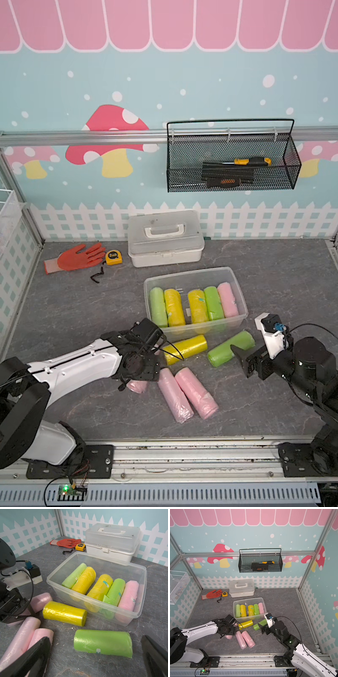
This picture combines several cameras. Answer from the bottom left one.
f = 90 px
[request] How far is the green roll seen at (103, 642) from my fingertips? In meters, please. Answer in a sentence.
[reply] The straight-line distance between the gripper tips and the green roll seen at (103, 642) is 0.153 meters.
